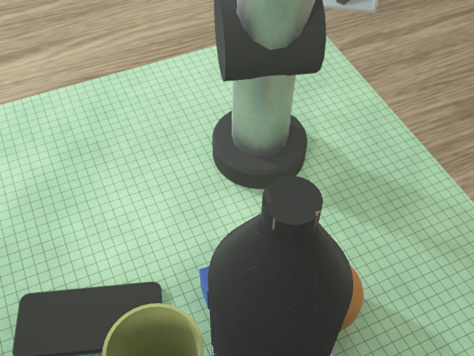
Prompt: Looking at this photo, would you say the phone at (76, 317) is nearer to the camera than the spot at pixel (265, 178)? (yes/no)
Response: yes

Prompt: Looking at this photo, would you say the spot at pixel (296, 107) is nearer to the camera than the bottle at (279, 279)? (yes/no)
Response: no

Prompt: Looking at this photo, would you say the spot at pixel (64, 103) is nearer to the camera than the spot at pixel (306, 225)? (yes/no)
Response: no

